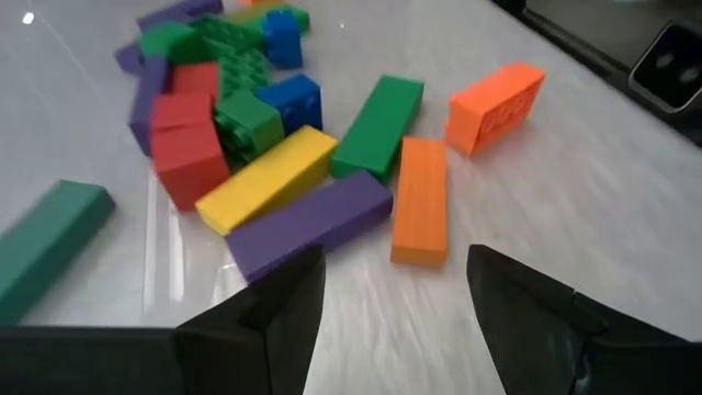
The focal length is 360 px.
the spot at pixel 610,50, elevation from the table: 17 mm
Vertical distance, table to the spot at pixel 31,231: 16 mm
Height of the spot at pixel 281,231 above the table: 16 mm
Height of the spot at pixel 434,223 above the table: 15 mm
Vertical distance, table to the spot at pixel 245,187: 17 mm
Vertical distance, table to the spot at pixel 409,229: 15 mm
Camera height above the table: 142 mm
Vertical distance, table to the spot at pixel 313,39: 0 mm
